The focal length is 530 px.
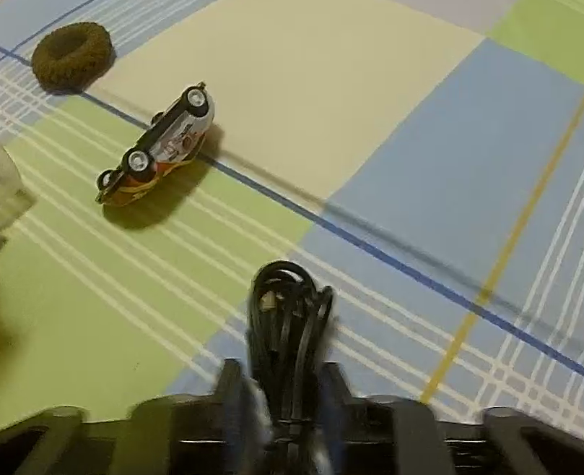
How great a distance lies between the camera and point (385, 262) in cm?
20.0

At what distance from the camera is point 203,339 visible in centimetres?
18.0

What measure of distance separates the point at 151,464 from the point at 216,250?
13.4cm

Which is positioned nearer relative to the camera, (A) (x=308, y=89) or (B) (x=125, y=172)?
(B) (x=125, y=172)

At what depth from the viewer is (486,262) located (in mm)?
201

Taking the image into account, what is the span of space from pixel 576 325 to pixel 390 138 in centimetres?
11.5

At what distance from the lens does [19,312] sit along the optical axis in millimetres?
182

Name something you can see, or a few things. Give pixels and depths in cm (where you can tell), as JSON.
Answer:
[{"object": "checked cloth", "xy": [426, 109], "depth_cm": 25.4}, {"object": "bundled black cable", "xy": [289, 326]}, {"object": "overturned toy car", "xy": [159, 156], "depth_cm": 20.2}]

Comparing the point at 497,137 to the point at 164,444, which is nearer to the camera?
the point at 164,444

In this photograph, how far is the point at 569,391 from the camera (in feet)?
0.555

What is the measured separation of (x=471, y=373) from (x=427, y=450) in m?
0.106

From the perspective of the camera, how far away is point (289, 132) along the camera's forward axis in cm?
24.1

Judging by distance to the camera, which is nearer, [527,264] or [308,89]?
[527,264]

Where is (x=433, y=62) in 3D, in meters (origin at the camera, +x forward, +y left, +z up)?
(0.277, -0.077, 0.095)

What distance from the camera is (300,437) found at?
128mm

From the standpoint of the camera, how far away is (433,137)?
0.241 meters

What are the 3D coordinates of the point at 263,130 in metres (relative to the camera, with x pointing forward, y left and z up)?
(0.241, 0.013, 0.048)

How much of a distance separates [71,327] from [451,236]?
0.148m
